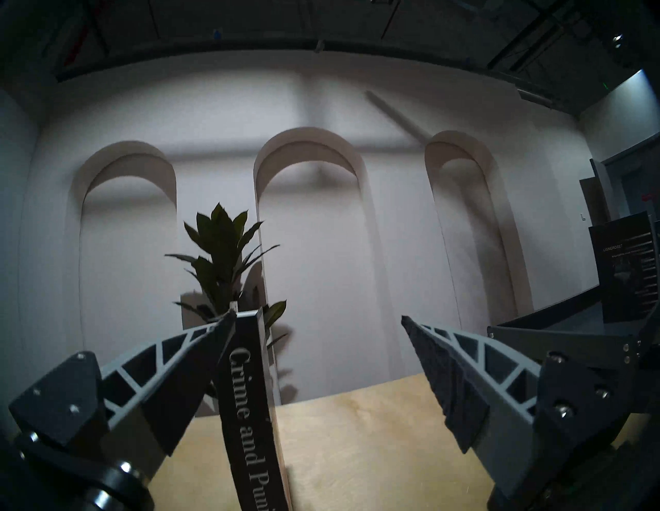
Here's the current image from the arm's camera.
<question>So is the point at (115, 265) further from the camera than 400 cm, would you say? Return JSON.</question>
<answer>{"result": false}</answer>
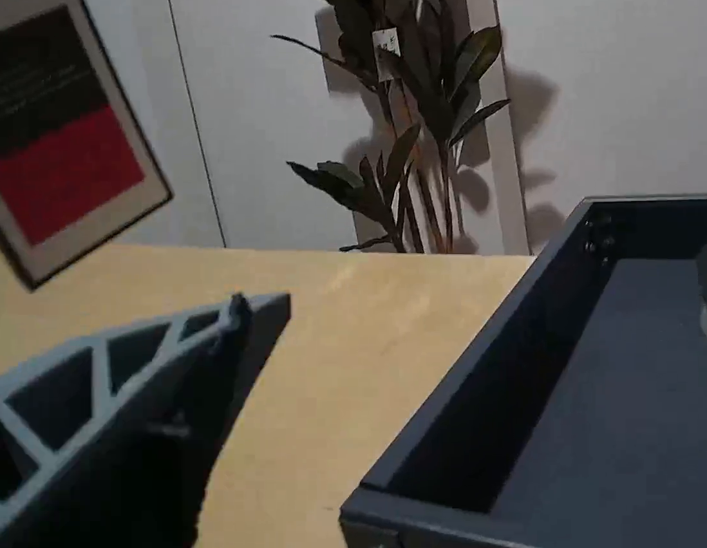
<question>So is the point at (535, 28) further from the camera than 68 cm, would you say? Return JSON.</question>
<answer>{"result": true}</answer>
